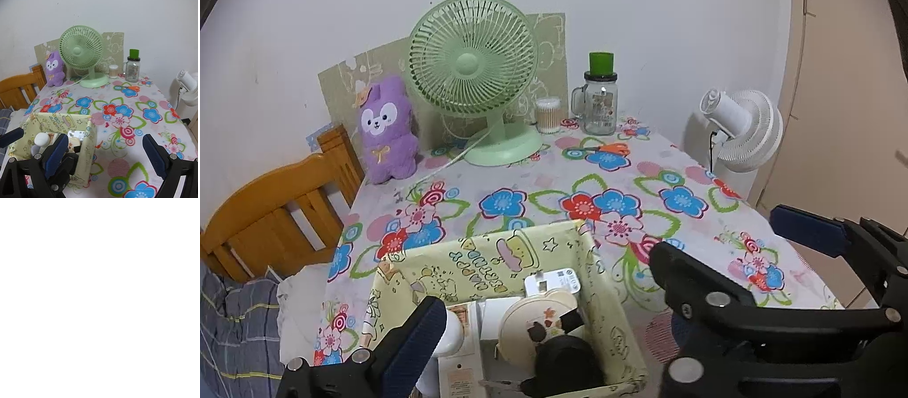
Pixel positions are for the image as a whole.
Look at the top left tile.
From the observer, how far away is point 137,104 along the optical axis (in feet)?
1.319

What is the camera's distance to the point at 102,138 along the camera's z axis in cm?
29.3

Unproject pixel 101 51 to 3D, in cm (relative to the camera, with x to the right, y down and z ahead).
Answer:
(0.7, -20.4, 40.5)

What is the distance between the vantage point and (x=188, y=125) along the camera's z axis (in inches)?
39.16

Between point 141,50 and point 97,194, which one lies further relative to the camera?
point 141,50

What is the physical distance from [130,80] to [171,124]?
0.335 meters

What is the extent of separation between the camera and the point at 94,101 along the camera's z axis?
1.464 feet

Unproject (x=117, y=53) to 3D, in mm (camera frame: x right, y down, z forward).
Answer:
(114, -292, 600)

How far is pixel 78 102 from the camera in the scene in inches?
17.71

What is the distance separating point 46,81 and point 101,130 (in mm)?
587

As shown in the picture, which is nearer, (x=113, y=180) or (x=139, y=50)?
(x=113, y=180)

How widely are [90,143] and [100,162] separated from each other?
2.92 inches

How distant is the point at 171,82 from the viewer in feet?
2.306

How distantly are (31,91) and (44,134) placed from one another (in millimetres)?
613

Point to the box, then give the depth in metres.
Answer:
(87,143), 0.190 metres

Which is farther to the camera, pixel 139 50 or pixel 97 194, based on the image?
pixel 139 50

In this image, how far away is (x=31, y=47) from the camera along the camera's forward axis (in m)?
0.540

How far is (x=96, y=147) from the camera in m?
0.269
